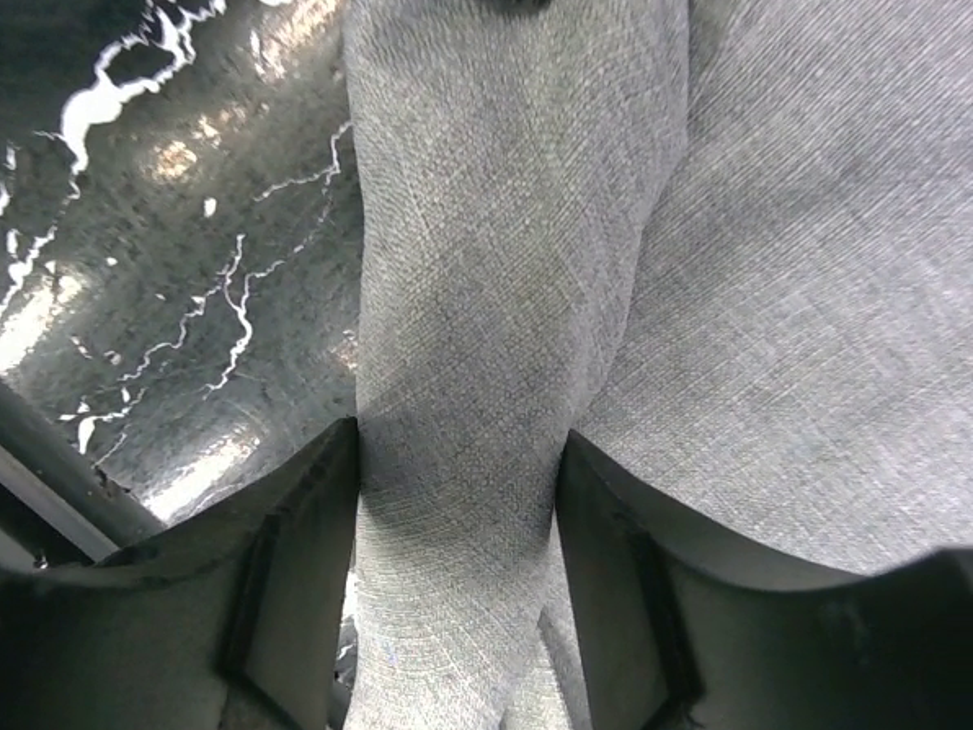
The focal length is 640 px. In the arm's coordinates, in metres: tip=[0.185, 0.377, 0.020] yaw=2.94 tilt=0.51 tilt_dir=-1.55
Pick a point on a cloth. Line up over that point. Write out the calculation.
Cloth: at (670, 198)
Spot straight below the gripper: (449, 443)
Offset right in the picture ~ 0.045 m
Offset up in the picture ~ 0.055 m
Picture right, in the arm's axes = (cos(yaw), sin(yaw)) = (cos(2.94), sin(2.94)) = (-0.980, 0.200)
Picture up, in the arm's axes = (-sin(yaw), cos(yaw)) = (-0.200, -0.980)
Move = offset right * picture right + offset up * picture up = 0.045 * (-0.980, 0.200) + 0.055 * (-0.200, -0.980) = (-0.055, -0.045) m
Goal = tip + move = (0.185, 0.377) + (-0.055, -0.045) = (0.130, 0.332) m
Length of the move = sqrt((-0.055)**2 + (-0.045)**2) = 0.071 m
Already lined up (within 0.02 m)? 0.071 >= 0.02, so no
